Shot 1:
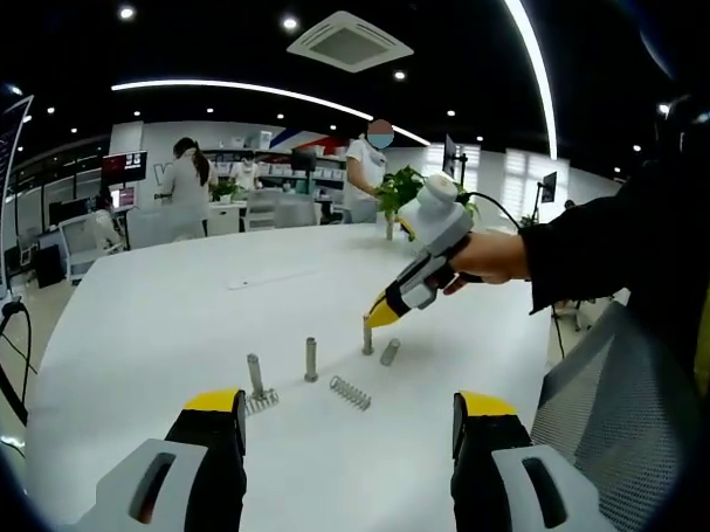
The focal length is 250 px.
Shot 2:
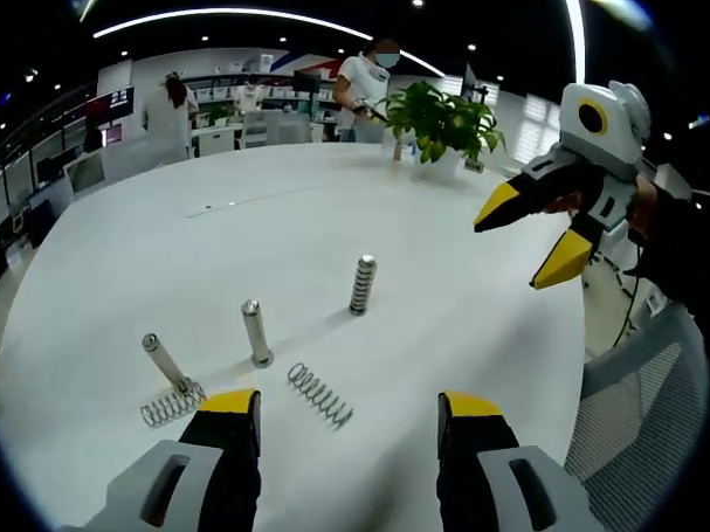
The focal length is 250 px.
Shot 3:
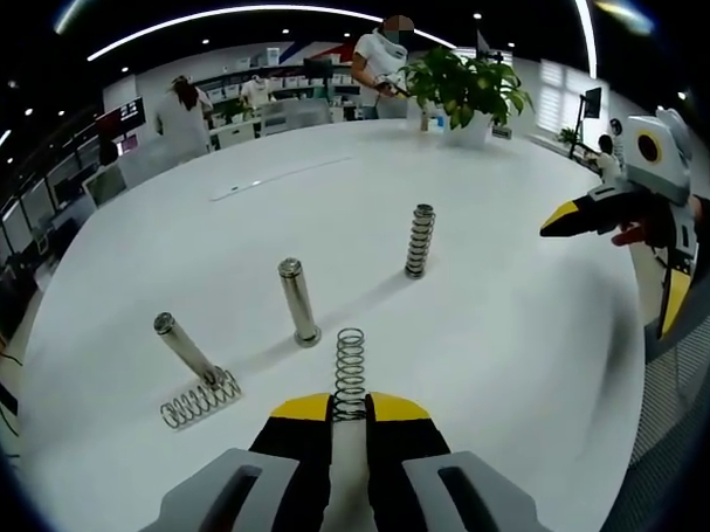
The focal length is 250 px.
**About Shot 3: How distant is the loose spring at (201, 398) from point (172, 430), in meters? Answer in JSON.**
{"result_m": 0.03}

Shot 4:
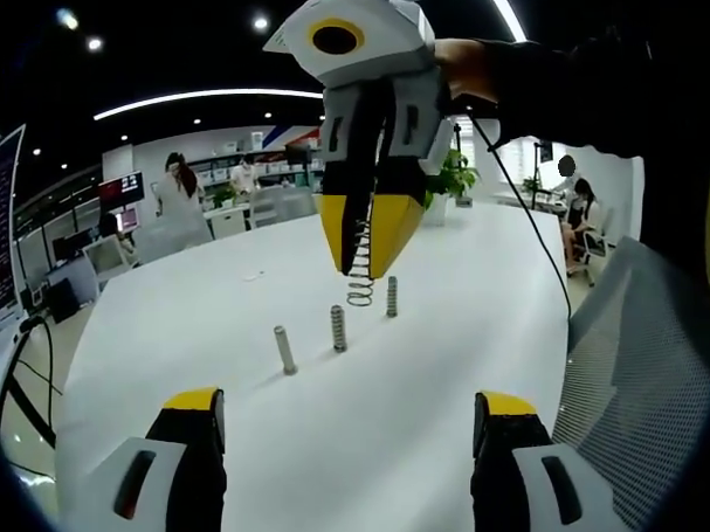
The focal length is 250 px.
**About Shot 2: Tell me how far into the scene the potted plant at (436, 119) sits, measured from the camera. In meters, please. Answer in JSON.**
{"result_m": 0.59}

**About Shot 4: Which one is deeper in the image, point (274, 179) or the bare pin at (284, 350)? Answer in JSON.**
{"result": "point (274, 179)"}

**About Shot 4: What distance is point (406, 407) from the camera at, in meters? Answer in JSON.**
{"result_m": 0.20}

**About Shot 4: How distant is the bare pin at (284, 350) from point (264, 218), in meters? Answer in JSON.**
{"result_m": 2.87}

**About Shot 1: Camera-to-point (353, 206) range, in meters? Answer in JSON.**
{"result_m": 1.66}

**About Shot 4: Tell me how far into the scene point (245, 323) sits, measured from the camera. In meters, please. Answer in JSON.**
{"result_m": 0.35}

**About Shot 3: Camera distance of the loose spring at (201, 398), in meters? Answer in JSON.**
{"result_m": 0.11}

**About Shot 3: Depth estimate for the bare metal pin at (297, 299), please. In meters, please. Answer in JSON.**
{"result_m": 0.12}

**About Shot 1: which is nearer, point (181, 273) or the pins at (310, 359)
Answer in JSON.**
{"result": "pins at (310, 359)"}

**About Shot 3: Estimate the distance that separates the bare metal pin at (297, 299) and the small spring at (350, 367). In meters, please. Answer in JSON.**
{"result_m": 0.05}

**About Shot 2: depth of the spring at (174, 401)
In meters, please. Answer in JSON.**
{"result_m": 0.12}

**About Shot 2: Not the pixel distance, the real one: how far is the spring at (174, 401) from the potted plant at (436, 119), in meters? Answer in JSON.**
{"result_m": 0.79}

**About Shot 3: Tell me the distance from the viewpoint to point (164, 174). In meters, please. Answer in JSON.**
{"result_m": 0.64}

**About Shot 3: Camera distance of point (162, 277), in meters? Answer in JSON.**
{"result_m": 0.20}

